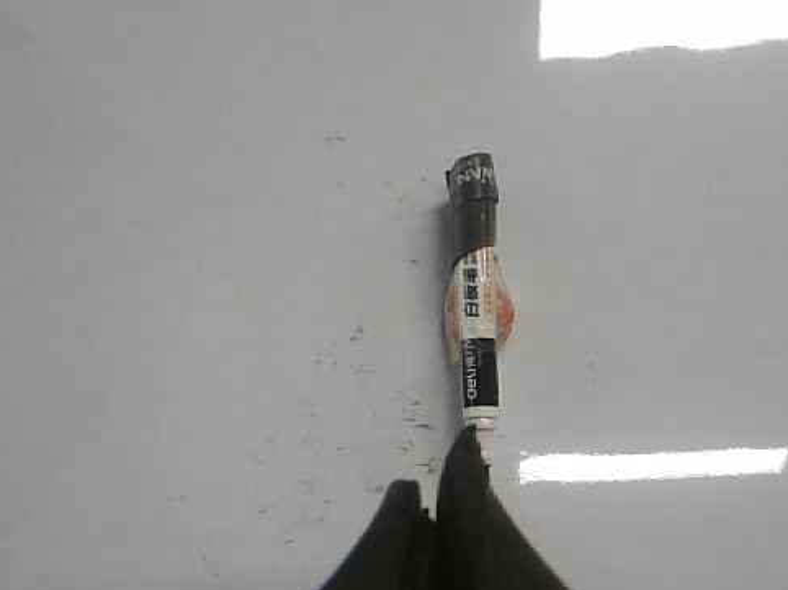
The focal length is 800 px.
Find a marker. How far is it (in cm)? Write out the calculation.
Location: (479, 308)
Endpoints: (445, 308), (512, 308)
Size in pixels = 512 − 445 = 67 px
Real size ≈ 2.8 cm
Depth = focal length × real size ÷ size in pixels = 800 × 2.8 ÷ 67 = 33.4 cm
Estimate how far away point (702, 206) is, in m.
0.353
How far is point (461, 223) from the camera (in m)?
0.332
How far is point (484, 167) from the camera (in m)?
0.333
